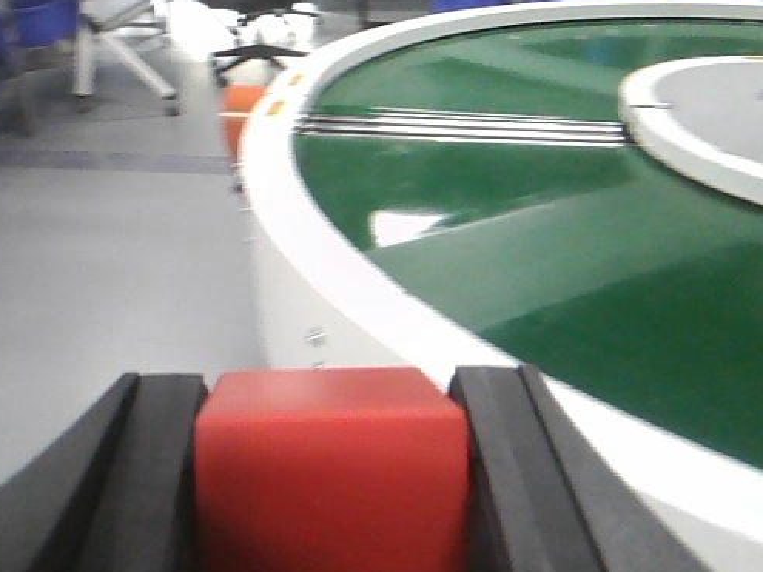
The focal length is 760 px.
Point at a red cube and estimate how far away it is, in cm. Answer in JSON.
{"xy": [329, 484], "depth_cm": 9.5}
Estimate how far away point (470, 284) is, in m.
0.738
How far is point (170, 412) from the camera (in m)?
0.102
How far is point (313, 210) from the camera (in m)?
0.805
